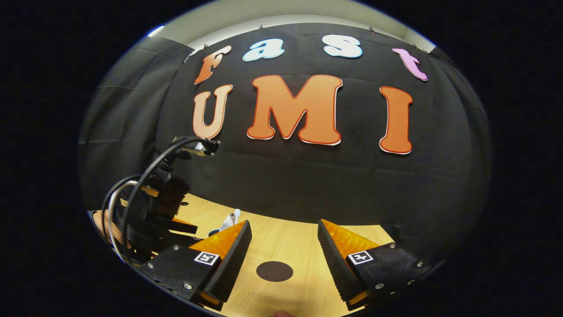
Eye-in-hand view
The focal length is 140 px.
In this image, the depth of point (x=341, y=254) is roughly 0.074 meters.
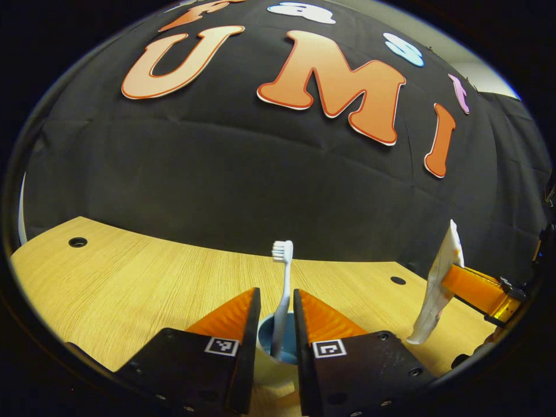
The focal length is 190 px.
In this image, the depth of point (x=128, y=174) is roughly 0.331 meters.
